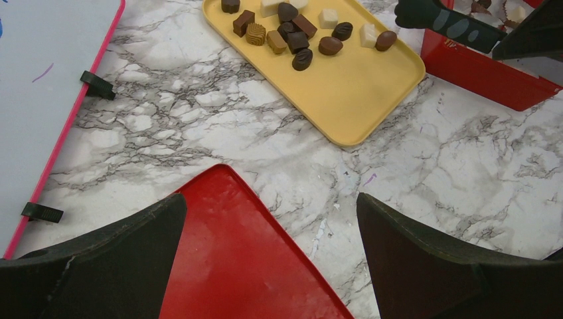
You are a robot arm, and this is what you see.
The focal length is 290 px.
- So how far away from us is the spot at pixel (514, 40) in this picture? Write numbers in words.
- twenty-seven centimetres
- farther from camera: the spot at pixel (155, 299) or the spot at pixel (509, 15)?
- the spot at pixel (509, 15)
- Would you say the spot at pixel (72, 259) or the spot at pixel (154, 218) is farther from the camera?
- the spot at pixel (154, 218)
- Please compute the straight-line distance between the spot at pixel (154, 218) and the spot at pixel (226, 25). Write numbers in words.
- thirty-eight centimetres
